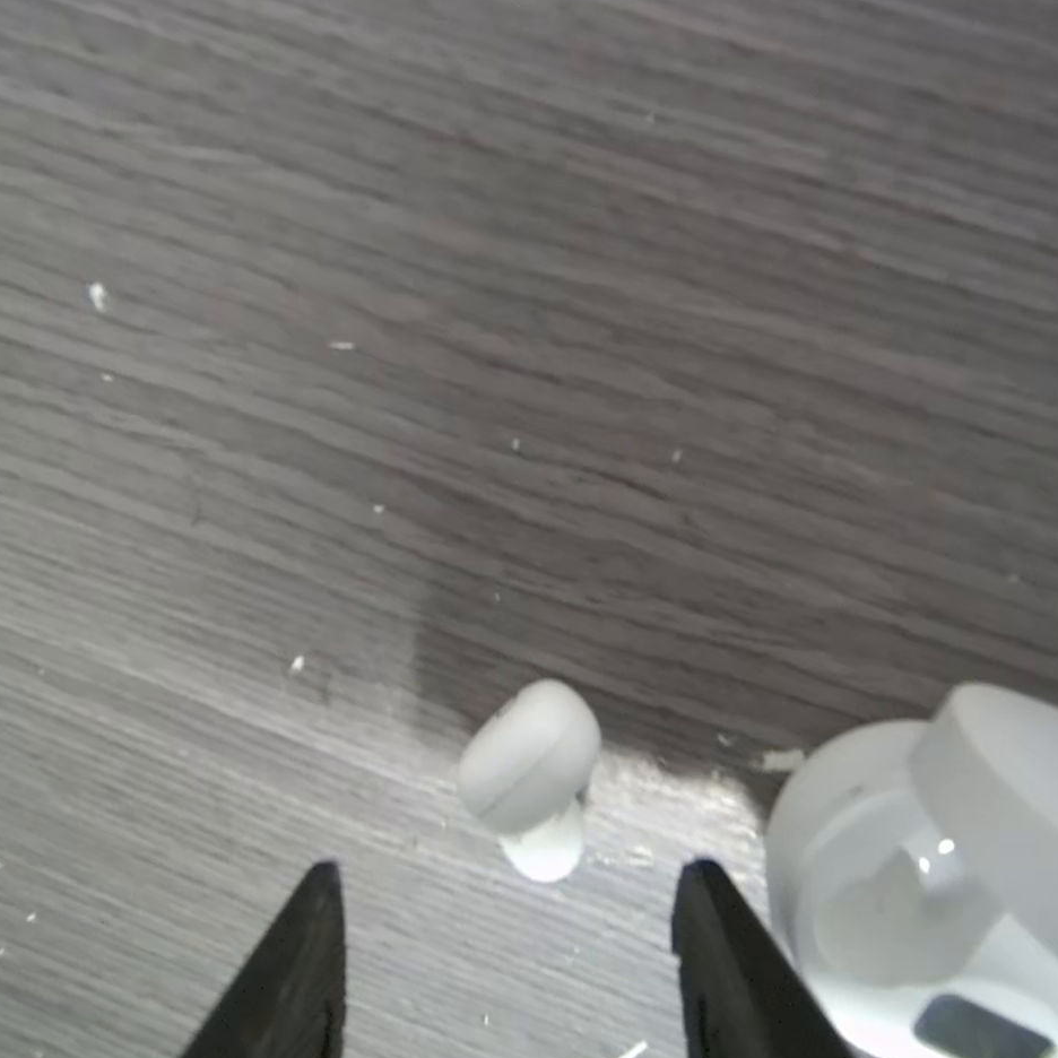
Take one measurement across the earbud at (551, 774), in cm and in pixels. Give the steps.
Physical span ≈ 2.0 cm
Opposite edges: (490, 831), (599, 732)
Span in the image = √((599 - 490)² + (831 - 732)²) = 147 px
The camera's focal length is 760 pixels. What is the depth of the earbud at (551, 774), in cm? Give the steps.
Distance = focal length · physical span / span in the image = 760 · 2.0 / 147 = 10.3 cm
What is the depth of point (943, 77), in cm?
8.6
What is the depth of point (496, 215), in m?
0.098
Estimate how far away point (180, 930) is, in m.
0.133
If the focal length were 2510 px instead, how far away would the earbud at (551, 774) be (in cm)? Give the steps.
Distance = focal length · physical span / span in the image = 2510 · 2.0 / 147 = 34.1 cm
